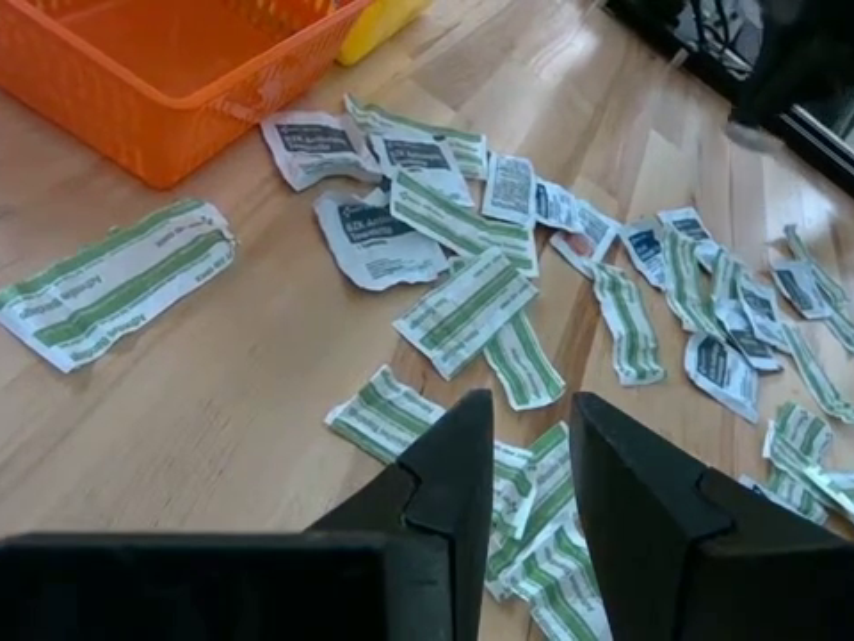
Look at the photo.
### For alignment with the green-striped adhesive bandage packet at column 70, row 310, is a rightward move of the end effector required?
Nope.

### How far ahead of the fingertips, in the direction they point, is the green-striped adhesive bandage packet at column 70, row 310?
Around 8.5 cm to go.

